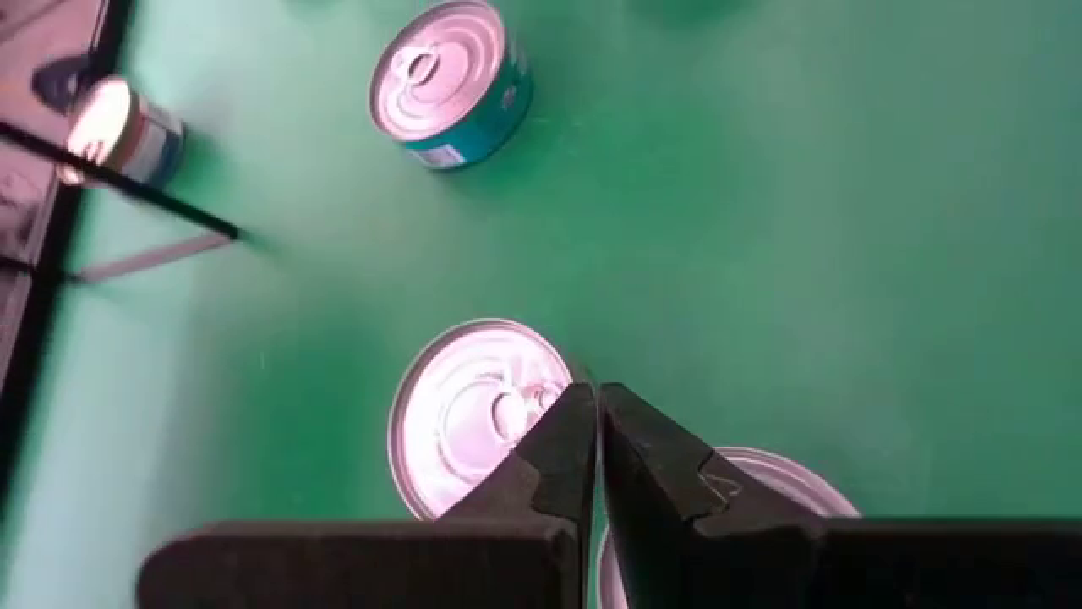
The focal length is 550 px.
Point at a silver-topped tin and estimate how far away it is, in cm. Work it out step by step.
Position in the image: (465, 415)
Opposite edges: (392, 476), (536, 332)
Size in the image = √((536 - 392)² + (476 - 332)²) = 204 px
Physical size ≈ 8.2 cm
Depth = focal length · physical size / size in the image = 550 · 8.2 / 204 = 22.1 cm
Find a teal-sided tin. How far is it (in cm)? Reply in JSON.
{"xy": [450, 83], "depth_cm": 27.7}
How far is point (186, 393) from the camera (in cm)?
34.3
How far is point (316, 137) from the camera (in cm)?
36.0
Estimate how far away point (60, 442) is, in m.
0.388
